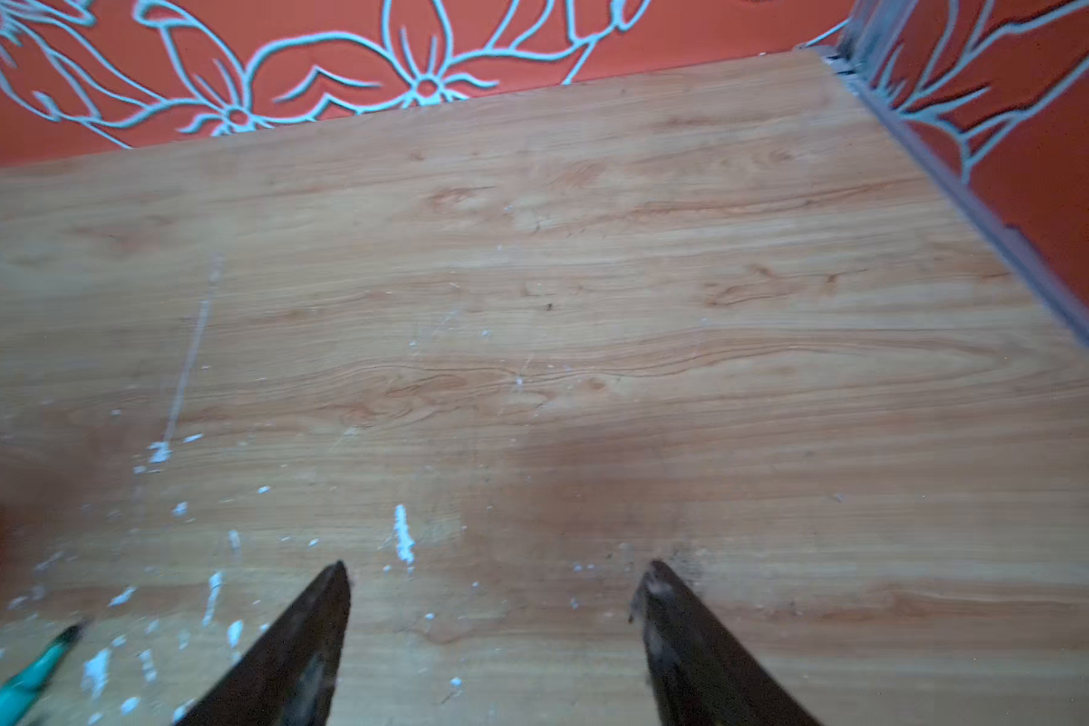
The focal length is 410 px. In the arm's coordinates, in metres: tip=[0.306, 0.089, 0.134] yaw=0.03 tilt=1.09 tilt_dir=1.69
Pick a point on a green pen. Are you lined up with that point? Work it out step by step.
Green pen: pixel (18, 694)
Where the gripper would land, going straight down: (536, 620)
Error right in the picture ≈ -0.244 m
Error up in the picture ≈ -0.024 m
Picture right, in the arm's axes = (cos(yaw), sin(yaw)) = (cos(0.03), sin(0.03)) = (1.000, 0.030)
Picture up, in the arm's axes = (-sin(yaw), cos(yaw)) = (-0.030, 1.000)
Move = error right × picture right + error up × picture up = -0.244 × (1.000, 0.030) + (-0.024) × (-0.030, 1.000) = (-0.243, -0.031) m
Target = tip + move = (0.306, 0.089) + (-0.243, -0.031) = (0.063, 0.058) m
Length of the move = √((-0.243)² + (-0.031)²) = 0.245 m
Lined up (within 0.02 m)? 0.245 ≥ 0.02, so no
